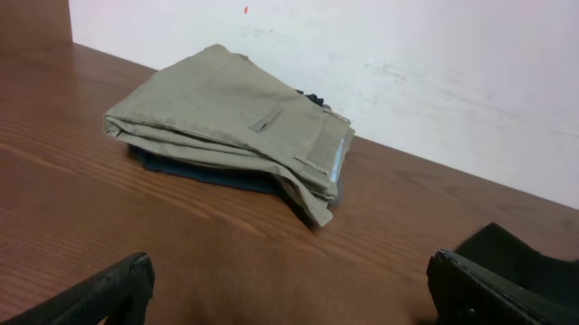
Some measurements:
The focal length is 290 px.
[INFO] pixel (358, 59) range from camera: 53.1 cm
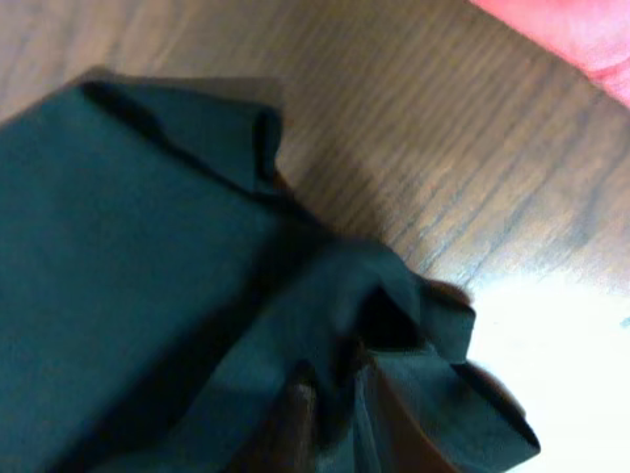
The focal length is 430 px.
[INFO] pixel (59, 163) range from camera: 20.9 cm
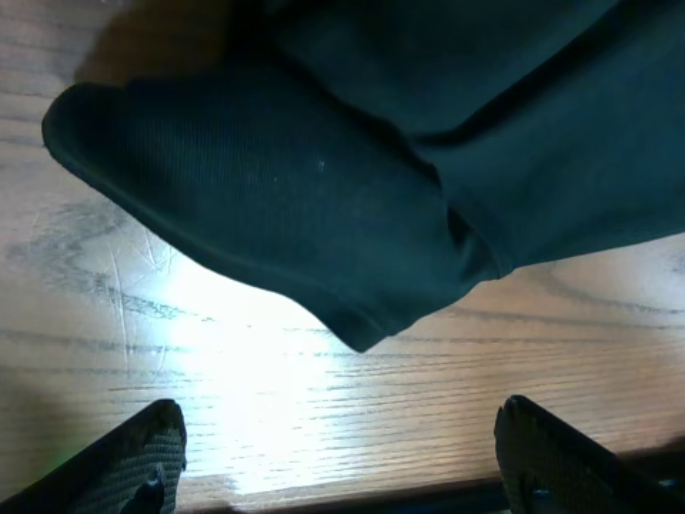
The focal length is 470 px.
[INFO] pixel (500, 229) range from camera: 19.1 cm
